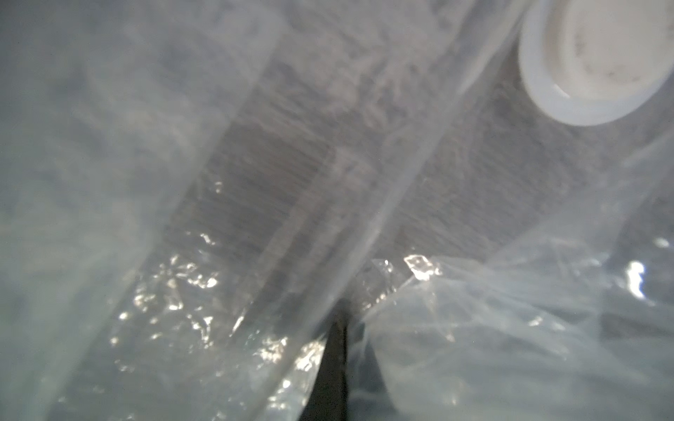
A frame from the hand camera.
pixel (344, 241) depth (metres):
0.09
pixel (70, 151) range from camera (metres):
0.07
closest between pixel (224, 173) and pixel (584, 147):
pixel (224, 173)
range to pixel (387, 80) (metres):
0.08
